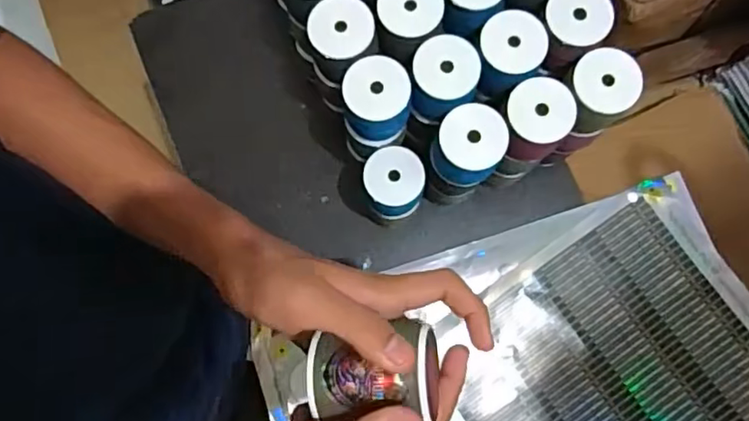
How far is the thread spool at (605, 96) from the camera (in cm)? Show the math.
Opposite edges: (602, 47), (602, 130)
True size ≈ 7.0 cm
Size in the image = 130 - 47 = 83 px
Focal length ≈ 590 px
Depth = focal length * true size / size in the image = 590 * 7.0 / 83 = 49.8 cm
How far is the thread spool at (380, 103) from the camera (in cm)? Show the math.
Opposite edges: (375, 55), (375, 141)
True size ≈ 7.4 cm
Size in the image = 141 - 55 = 86 px
Depth = focal length * true size / size in the image = 590 * 7.4 / 86 = 50.8 cm
